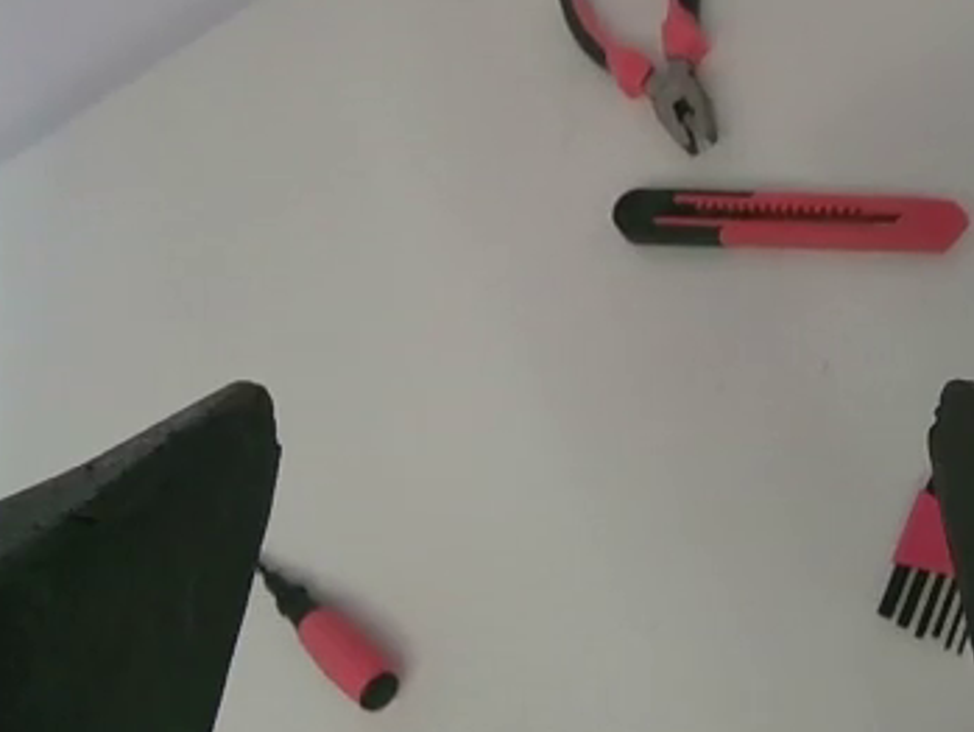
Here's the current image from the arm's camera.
<question>Seen from the reverse side of a transparent slide of this photo, which side of the pliers at (671, 88) is the red-handled screwdriver at (341, 652) on: left or right?</question>
<answer>right</answer>
<question>If this photo were printed on thin paper and held up to a light, would the red-handled screwdriver at (341, 652) look to the left or right of the pliers at (671, 88) when seen from the back?</question>
<answer>right</answer>
